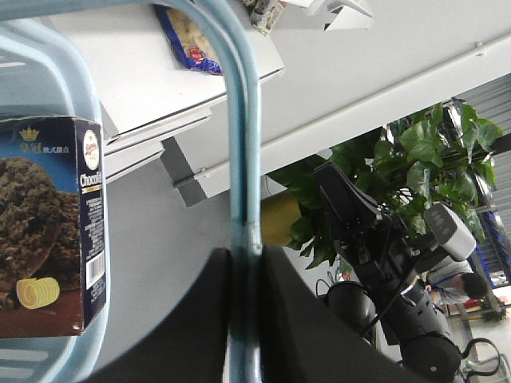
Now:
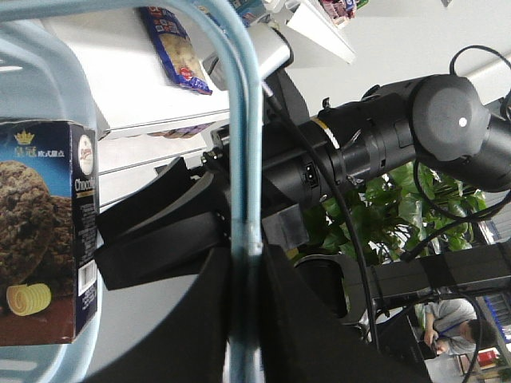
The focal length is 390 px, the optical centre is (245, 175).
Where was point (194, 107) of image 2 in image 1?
[205, 91]
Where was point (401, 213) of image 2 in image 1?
[409, 182]
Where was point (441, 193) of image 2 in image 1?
[448, 158]
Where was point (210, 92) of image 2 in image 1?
[222, 73]
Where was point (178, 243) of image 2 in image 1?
out of view
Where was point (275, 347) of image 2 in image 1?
on the gripper
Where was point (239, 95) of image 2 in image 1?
moved
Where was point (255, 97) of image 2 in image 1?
moved
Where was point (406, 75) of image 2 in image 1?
[426, 39]
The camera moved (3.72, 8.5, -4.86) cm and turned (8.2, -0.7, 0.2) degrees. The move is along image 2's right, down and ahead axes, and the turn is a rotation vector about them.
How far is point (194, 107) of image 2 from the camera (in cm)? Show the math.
Match in image 1: (205, 91)
Lens distortion: small
Corrected for the turn = (205, 91) rotated by (-8.2, 0.7, -0.2) degrees = (210, 148)
Shift in y = 148 - 107 = 41 px
Pixels from centre = 148 - 175 = -27 px
Depth = (focal length * move down - pixels from centre * move ahead) / shift = (390 * 8.5 - (-27) * (-4.86)) / 41 = (3315 - 131.22) / 41 = 3183.78 / 41 = 77.7 cm
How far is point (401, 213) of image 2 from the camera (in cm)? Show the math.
Match in image 1: (409, 182)
Lens distortion: small
Corrected for the turn = (409, 182) rotated by (-8.2, 0.7, -0.2) degrees = (417, 238)
Shift in y = 238 - 213 = 25 px
Pixels from centre = 238 - 175 = 63 px
Depth = (focal length * move down - pixels from centre * move ahead) / shift = (390 * 8.5 - 63 * (-4.86)) / 25 = (3315 - (-306.18)) / 25 = 3621.18 / 25 = 144.8 cm
